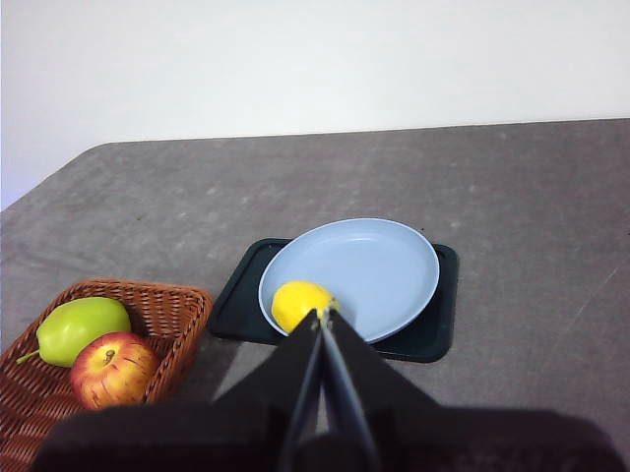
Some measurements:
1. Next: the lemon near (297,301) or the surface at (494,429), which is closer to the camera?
the surface at (494,429)
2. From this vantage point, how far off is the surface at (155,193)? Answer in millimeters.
775 millimeters
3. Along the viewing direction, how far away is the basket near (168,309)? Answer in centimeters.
47.5 centimeters
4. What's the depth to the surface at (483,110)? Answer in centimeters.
74.3 centimeters
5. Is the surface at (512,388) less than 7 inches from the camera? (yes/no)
no
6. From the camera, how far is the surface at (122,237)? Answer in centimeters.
68.3 centimeters
